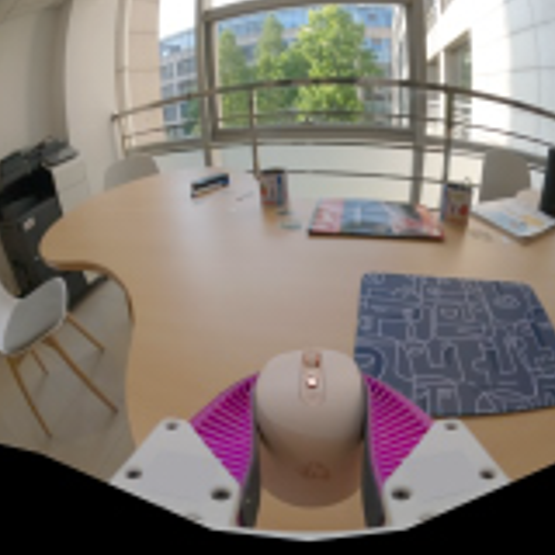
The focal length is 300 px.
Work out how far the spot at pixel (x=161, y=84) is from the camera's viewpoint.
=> Approx. 219 centimeters.
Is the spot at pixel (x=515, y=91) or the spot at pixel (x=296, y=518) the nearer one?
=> The spot at pixel (x=296, y=518).
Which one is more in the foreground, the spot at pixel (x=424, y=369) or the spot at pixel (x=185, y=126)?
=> The spot at pixel (x=424, y=369).
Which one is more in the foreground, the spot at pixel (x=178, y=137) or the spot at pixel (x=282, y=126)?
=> The spot at pixel (x=282, y=126).
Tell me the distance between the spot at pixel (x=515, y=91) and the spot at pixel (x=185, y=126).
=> Approx. 270 centimeters.
